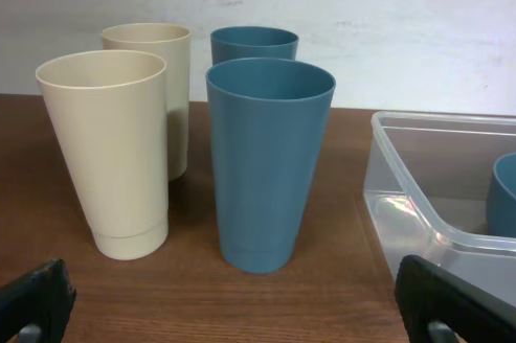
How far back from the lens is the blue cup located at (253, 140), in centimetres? 21.8 centimetres
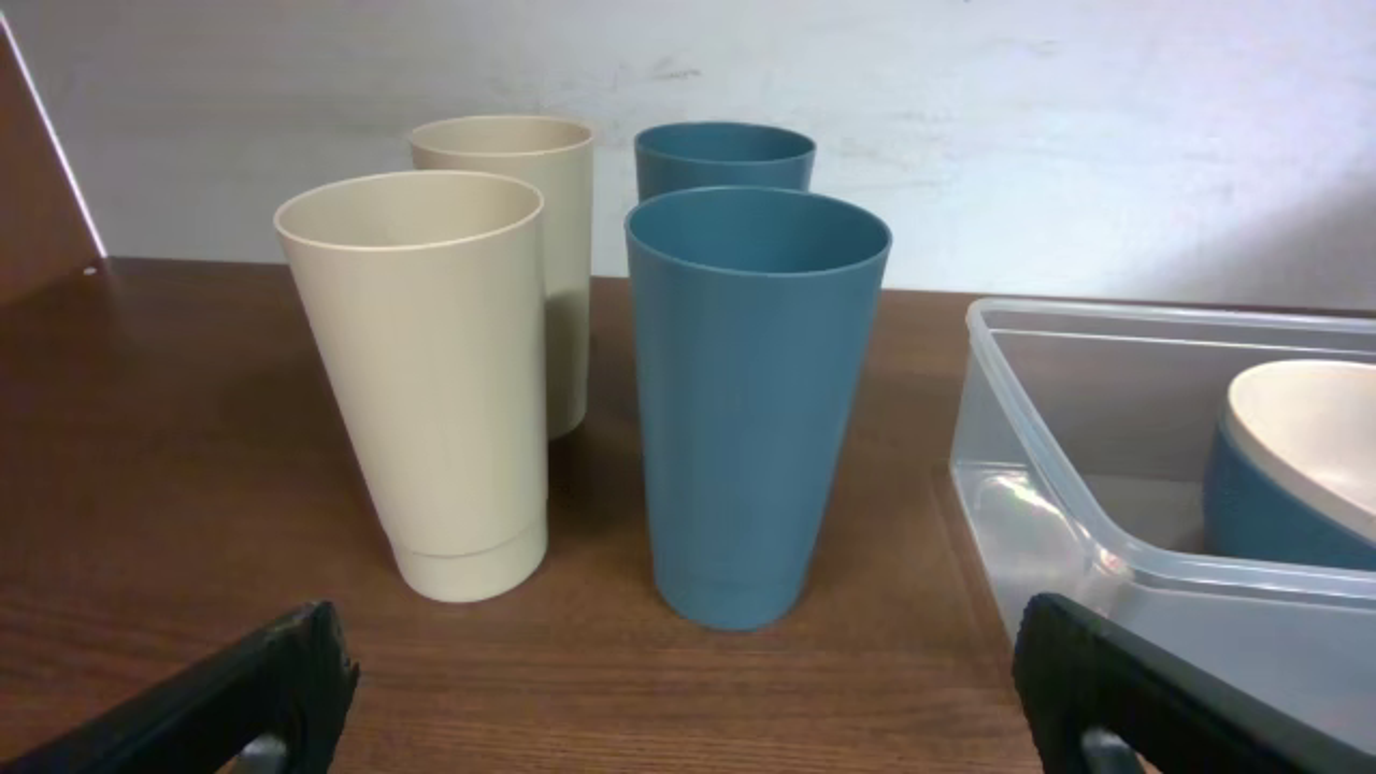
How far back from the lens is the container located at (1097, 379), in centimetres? 36.4 centimetres
